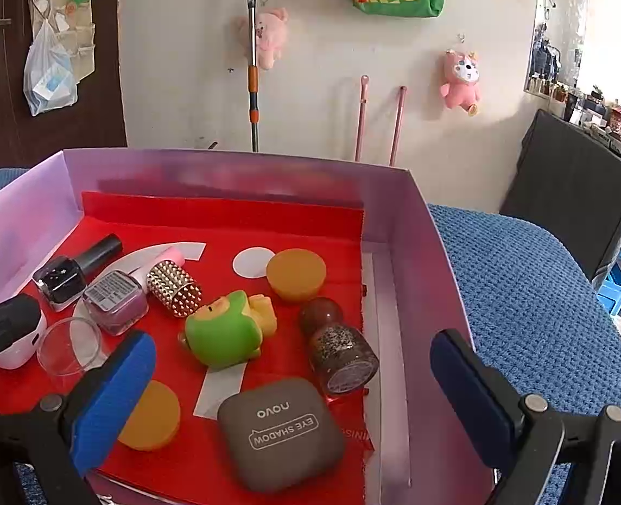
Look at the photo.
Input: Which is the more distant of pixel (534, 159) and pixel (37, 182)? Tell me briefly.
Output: The farther one is pixel (534, 159).
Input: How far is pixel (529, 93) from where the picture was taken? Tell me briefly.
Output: It's roughly 106.2 cm from the lens.
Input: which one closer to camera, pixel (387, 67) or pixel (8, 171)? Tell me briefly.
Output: It's pixel (8, 171).
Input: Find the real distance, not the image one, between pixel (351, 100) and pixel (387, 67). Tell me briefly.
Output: I'd say 19.3 cm.
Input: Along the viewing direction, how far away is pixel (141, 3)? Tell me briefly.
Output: Looks like 93.9 cm.
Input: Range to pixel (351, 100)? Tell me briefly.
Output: I'd say 116.5 cm.
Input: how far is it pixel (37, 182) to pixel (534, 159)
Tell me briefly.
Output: Best guess: 151.3 cm.
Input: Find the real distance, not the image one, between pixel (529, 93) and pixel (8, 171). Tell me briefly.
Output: 166.8 cm or so.
